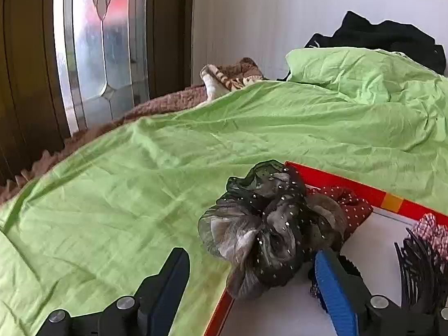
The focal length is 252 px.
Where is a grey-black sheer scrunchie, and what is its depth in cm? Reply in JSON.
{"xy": [264, 229], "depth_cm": 14.9}
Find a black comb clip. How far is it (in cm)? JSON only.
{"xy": [423, 274], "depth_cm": 16.7}
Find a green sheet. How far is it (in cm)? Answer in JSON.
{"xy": [133, 180], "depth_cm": 26.4}
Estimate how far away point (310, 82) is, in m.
0.593
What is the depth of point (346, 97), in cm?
53.8
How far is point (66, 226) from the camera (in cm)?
20.4
